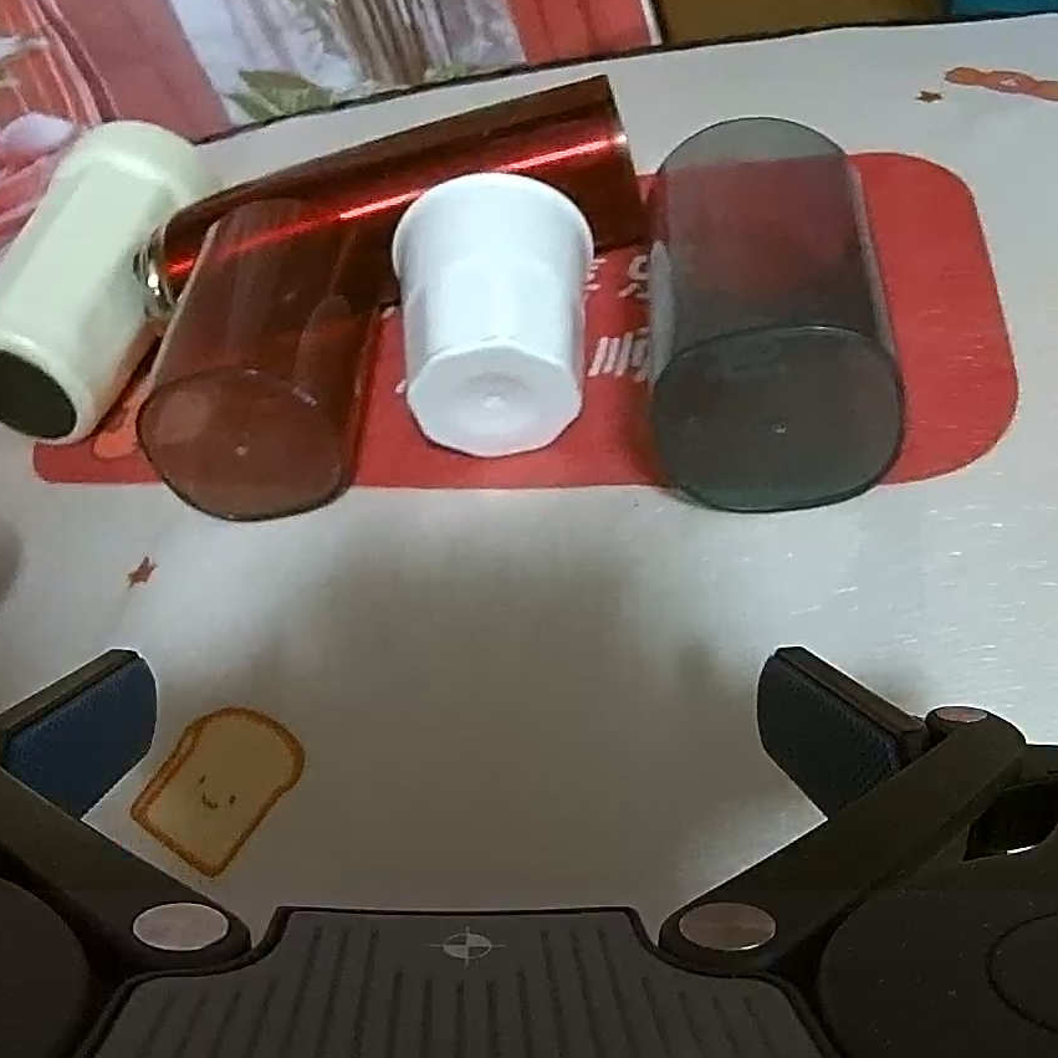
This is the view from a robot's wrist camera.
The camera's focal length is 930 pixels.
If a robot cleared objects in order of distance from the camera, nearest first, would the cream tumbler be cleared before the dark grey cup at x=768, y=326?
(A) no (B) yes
A
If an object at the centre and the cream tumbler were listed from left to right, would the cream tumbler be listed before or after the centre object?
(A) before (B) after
A
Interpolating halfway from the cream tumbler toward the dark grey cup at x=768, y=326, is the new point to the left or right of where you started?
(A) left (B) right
B
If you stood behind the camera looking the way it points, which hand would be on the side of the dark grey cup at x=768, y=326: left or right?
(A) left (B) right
B
